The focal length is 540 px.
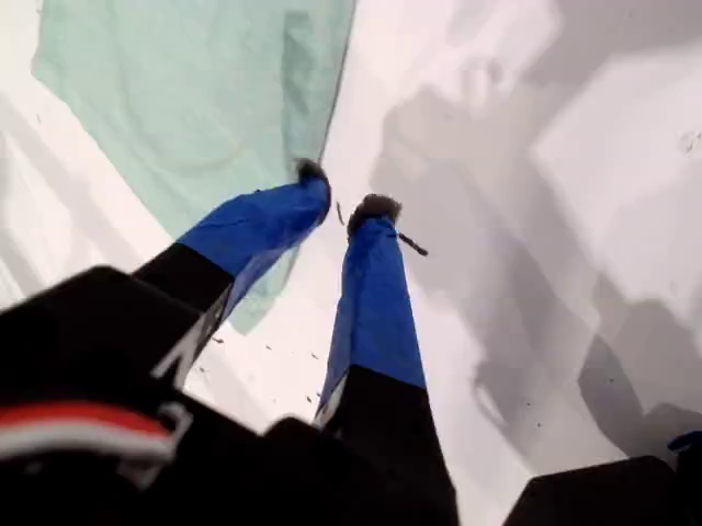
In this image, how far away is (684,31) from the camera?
0.439 ft

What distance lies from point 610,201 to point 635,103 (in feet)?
0.092

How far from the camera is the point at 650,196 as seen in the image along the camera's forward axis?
0.151 metres

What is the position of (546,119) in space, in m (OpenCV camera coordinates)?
(0.059, -0.043, 0.161)

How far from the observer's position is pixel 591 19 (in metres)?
0.146

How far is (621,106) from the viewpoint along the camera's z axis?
5.82 inches

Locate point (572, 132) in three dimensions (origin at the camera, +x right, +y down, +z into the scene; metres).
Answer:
(0.066, -0.038, 0.158)

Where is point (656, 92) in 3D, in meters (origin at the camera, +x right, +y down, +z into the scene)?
(0.081, -0.045, 0.142)

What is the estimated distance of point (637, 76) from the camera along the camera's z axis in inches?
5.64

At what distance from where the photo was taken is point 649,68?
141 mm

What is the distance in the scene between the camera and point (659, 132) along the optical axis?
0.473 feet

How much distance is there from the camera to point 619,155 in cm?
15.3

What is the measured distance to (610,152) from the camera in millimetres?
154
